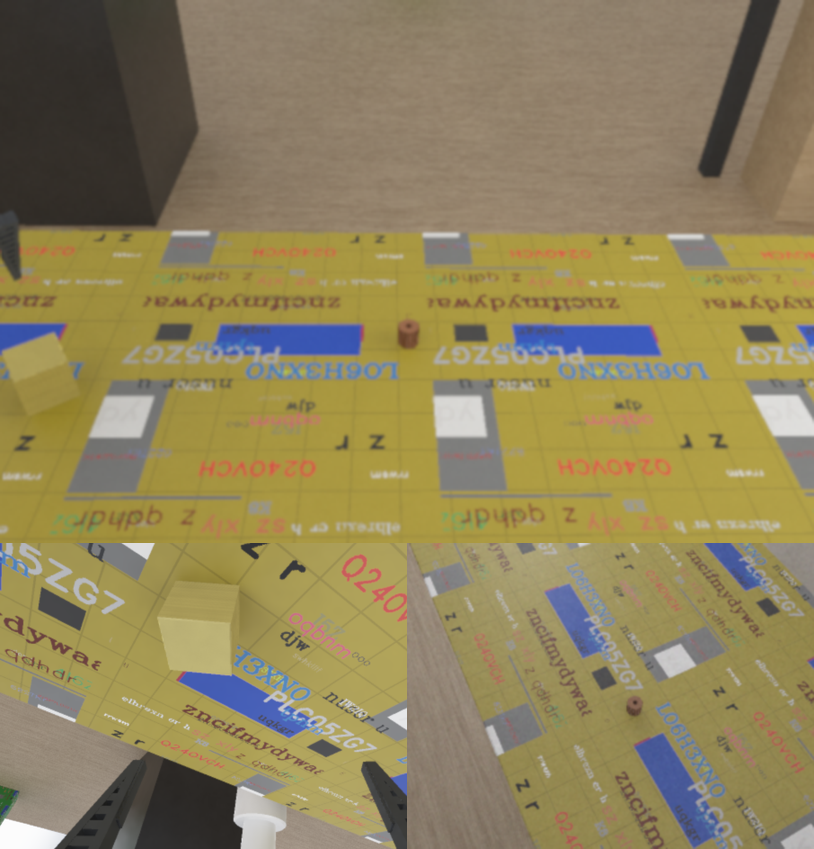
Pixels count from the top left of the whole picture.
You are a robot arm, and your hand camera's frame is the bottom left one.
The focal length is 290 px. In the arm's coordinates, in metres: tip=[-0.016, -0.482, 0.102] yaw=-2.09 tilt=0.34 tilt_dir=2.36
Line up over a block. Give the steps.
Block: at (200, 627)
Where the gripper would land: (267, 616)
Error right in the image: about -0.036 m
Error up in the image: about 0.019 m (measured in the arm's xy plane; from this camera angle, the point appears below the landing spot)
Image right, in the arm's axes = (cos(yaw), sin(yaw)) = (cos(-2.09), sin(-2.09)) = (-0.496, -0.868)
Image up, in the arm's axes = (-sin(yaw), cos(yaw)) = (0.868, -0.496)
Move = error right * image right + error up * image up = -0.036 * (-0.496, -0.868) + 0.019 * (0.868, -0.496) = (0.034, 0.022) m
New position = tip + move = (-0.016, -0.482) + (0.034, 0.022) = (0.018, -0.460) m
Distance to move = sqrt(0.034^2 + 0.022^2) = 0.040 m
Lined up before the move (within 0.02 m)? 0.040 >= 0.02, so no
